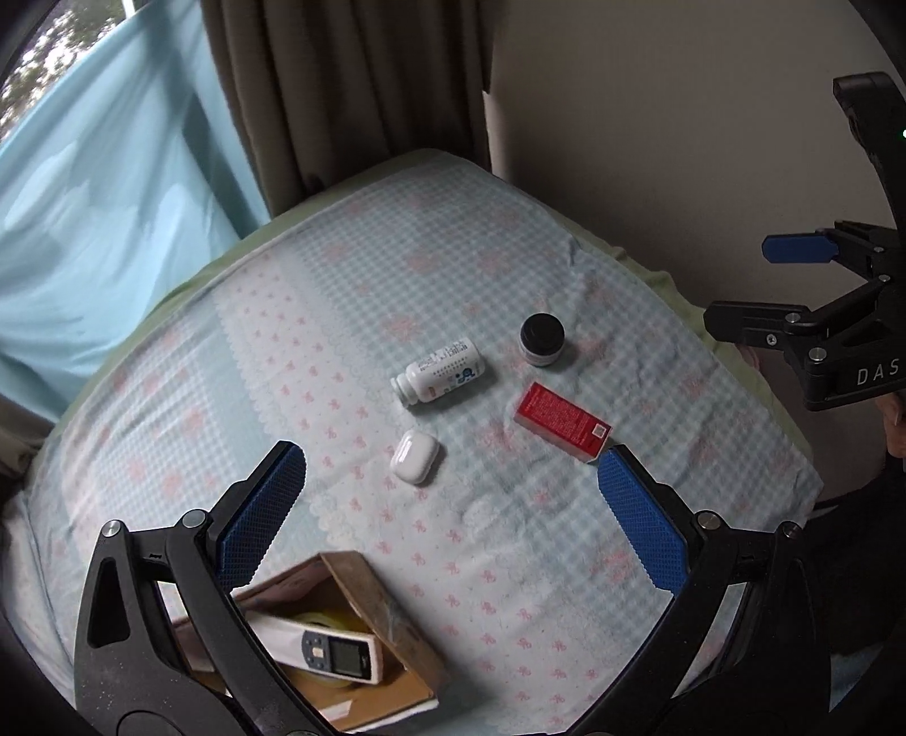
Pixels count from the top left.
in this photo, which way does the white bottle have to slide to end up at the cardboard box at pixel <303, 594>: right or left?
(A) left
(B) right
(A) left
is the white bottle down or up from the cardboard box at pixel <303, 594> in the photo? pick one
(A) up
(B) down
(A) up
Is the white bottle too wide for gripper fingers that max out at 2.9 cm?
(A) Yes
(B) No
(A) Yes
